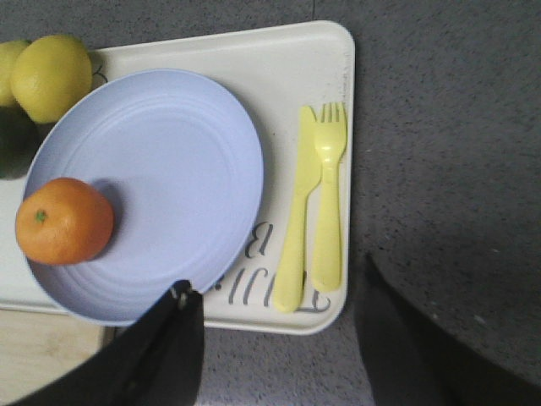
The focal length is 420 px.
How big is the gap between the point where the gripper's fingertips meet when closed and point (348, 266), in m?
0.201

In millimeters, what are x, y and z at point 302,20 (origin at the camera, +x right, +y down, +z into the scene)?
(31, -157, 383)

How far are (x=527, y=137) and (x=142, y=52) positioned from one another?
13.76 inches

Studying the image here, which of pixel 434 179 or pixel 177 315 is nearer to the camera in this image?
pixel 177 315

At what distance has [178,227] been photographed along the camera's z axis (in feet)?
1.166

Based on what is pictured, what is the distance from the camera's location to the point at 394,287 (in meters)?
0.298

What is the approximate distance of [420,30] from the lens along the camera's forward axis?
0.349m

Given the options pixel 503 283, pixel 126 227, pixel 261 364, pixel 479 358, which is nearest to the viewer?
pixel 479 358

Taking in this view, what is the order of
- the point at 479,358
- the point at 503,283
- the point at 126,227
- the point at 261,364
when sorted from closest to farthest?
the point at 479,358, the point at 503,283, the point at 261,364, the point at 126,227

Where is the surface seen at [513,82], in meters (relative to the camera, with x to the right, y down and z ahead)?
(0.186, -0.084, 0.318)

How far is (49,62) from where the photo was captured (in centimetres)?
37.2

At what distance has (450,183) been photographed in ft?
1.014

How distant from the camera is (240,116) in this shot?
34.9cm

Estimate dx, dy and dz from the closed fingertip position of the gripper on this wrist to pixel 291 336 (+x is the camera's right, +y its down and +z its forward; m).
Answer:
(0.014, 0.072, 0.189)

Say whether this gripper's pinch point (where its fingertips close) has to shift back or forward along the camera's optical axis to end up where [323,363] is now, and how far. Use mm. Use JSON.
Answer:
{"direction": "forward", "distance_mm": 178}

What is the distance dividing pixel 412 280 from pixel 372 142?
0.110 metres

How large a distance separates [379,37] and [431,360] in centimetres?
33.4

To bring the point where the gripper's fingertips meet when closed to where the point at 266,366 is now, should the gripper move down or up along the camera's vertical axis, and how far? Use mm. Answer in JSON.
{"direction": "down", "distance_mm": 94}

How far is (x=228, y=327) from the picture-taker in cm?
30.9

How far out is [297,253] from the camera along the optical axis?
0.315 meters

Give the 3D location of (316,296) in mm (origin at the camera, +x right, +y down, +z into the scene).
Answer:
(35, 75, 304)

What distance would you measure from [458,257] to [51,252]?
11.74 inches

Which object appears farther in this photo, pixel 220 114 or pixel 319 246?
pixel 220 114

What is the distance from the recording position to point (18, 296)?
372mm

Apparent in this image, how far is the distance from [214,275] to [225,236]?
3.6cm

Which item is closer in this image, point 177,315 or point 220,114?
point 177,315
